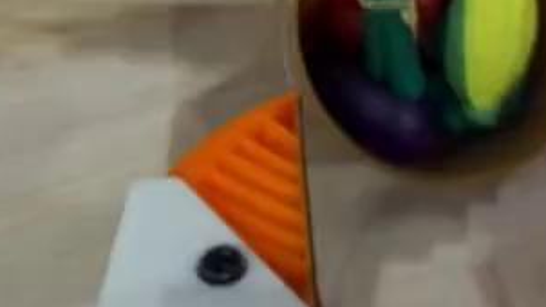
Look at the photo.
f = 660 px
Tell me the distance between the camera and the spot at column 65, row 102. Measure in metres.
0.361 metres
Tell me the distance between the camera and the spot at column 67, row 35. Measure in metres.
0.363 metres
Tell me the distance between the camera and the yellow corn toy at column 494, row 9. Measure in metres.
0.271 metres
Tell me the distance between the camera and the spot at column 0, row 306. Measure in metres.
0.352 metres
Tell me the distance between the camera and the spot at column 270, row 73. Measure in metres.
0.374 metres
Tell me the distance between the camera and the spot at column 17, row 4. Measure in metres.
0.361 metres
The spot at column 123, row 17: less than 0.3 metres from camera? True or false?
false
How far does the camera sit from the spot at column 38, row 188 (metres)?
0.357 metres
